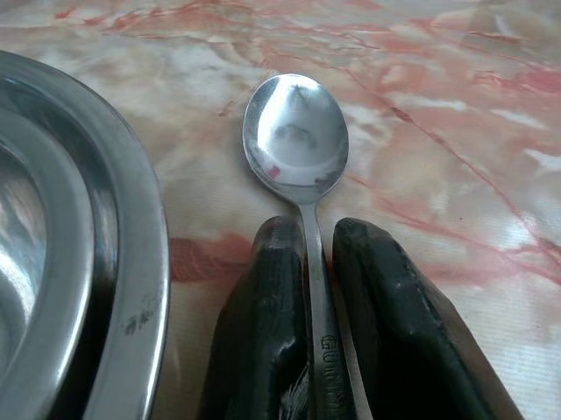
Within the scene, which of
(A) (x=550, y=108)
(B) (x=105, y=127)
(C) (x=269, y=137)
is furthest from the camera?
(A) (x=550, y=108)

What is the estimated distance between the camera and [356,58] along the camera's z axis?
198 millimetres

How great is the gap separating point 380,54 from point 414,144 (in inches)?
3.06

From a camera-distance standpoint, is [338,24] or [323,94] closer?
[323,94]

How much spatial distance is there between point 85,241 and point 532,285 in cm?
12.6

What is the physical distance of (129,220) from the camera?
76 millimetres

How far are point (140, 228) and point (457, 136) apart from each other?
0.456 feet

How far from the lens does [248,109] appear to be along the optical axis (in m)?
0.127

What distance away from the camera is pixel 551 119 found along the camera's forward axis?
0.540 ft

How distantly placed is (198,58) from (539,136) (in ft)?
0.563

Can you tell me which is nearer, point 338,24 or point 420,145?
point 420,145

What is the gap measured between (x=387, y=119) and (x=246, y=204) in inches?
3.13

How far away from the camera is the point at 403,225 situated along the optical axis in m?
0.125

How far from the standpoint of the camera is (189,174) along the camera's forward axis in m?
0.127

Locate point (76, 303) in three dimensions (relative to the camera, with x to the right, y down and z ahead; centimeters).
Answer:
(-4.0, 1.8, 6.7)

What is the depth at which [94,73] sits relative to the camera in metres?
0.177

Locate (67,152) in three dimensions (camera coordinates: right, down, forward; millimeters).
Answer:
(-58, -15, 95)

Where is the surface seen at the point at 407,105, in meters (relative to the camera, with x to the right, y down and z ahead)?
(0.061, -0.050, 0.169)

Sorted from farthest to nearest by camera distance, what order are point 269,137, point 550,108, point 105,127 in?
point 550,108
point 269,137
point 105,127

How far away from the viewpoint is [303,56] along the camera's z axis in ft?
0.657

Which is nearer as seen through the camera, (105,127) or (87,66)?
(105,127)

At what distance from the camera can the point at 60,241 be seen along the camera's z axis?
7.5 centimetres

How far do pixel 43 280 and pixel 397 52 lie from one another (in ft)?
0.670
